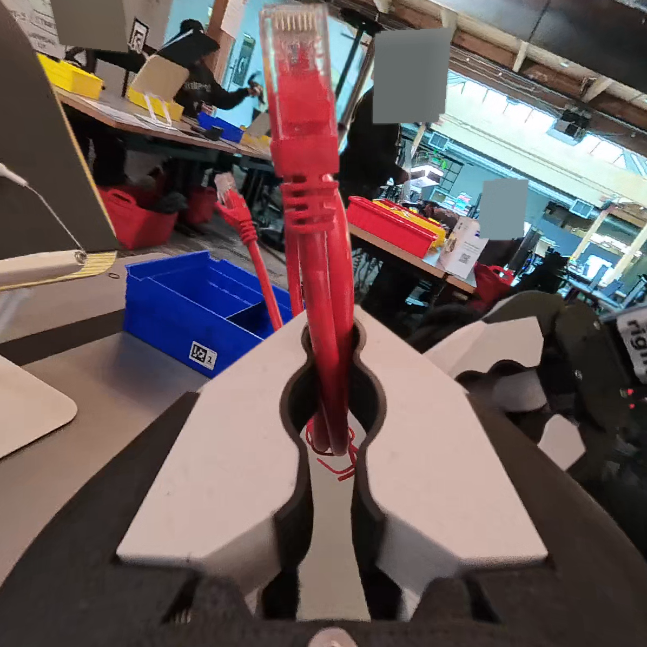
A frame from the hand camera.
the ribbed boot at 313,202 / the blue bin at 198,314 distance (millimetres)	534
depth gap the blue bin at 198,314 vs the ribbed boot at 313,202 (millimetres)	507
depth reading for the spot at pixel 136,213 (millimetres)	2671
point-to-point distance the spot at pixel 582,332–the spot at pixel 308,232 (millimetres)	207
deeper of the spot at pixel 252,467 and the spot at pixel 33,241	spot at pixel 33,241
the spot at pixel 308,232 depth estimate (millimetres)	91
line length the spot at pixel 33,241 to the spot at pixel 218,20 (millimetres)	4709
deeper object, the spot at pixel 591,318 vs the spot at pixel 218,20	spot at pixel 218,20
